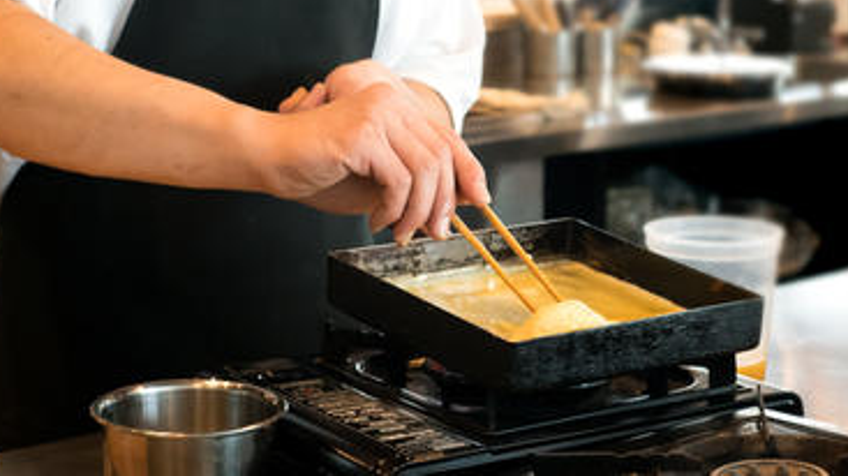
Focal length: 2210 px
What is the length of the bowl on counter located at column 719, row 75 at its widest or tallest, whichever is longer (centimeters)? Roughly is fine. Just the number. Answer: 27
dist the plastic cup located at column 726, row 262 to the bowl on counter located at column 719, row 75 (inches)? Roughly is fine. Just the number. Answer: 75
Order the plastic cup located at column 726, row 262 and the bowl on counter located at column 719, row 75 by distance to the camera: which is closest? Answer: plastic cup
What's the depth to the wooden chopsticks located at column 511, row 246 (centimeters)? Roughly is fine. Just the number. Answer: 182
